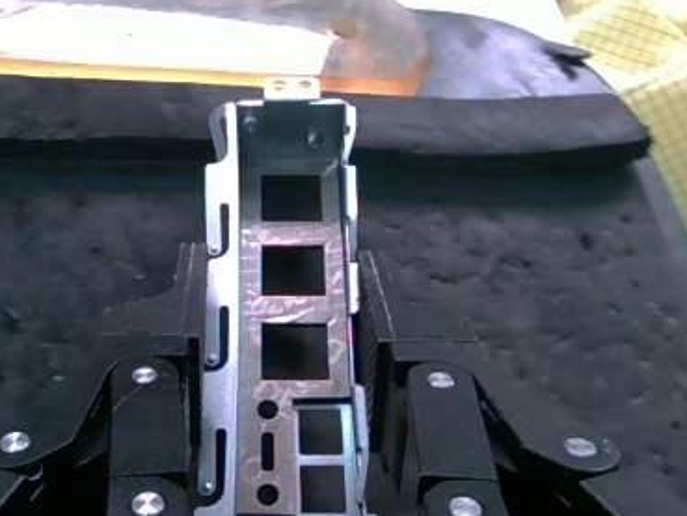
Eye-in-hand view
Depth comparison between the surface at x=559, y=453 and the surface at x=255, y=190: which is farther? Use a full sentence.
Of the surface at x=559, y=453 and the surface at x=255, y=190, the one with the larger depth is the surface at x=255, y=190.
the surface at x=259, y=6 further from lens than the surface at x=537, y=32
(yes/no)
No.
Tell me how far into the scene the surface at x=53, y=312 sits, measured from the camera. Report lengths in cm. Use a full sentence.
Relative to the camera, the surface at x=53, y=312 sits at a depth of 17.4 centimetres.
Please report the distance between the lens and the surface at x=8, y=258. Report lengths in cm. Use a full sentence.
The camera sees the surface at x=8, y=258 at a depth of 17.7 centimetres.
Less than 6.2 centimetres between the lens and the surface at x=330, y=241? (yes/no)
No.
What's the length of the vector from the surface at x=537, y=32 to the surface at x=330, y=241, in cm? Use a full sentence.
Going straight from the surface at x=537, y=32 to the surface at x=330, y=241 covers 21.2 centimetres.
